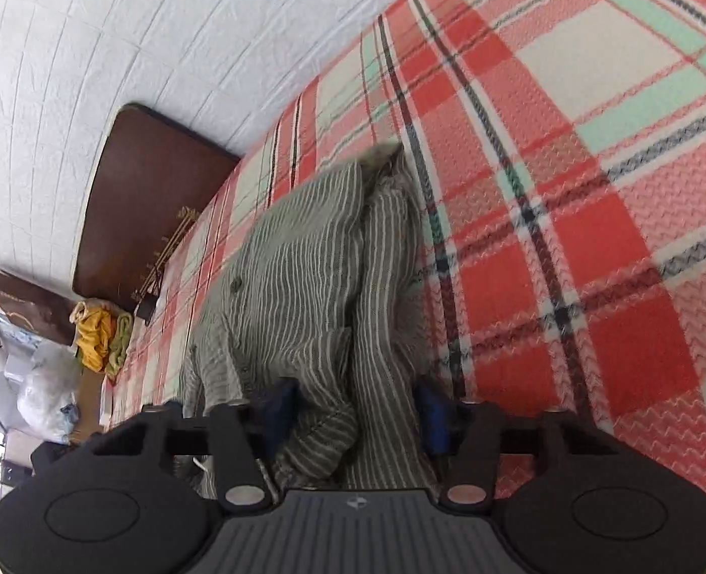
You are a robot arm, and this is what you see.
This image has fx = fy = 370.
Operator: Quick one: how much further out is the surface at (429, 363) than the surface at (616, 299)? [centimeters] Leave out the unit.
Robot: 4.3
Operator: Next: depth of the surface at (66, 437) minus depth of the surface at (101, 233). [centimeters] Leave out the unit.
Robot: 33.6
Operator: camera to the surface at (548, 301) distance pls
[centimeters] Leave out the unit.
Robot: 13.1
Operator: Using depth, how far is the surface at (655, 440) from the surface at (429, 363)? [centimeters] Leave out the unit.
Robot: 9.6
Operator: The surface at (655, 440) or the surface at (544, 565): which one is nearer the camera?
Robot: surface at (544, 565)
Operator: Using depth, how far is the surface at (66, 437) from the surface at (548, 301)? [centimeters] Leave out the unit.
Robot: 164.7
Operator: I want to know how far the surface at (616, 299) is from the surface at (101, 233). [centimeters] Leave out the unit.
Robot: 95.6
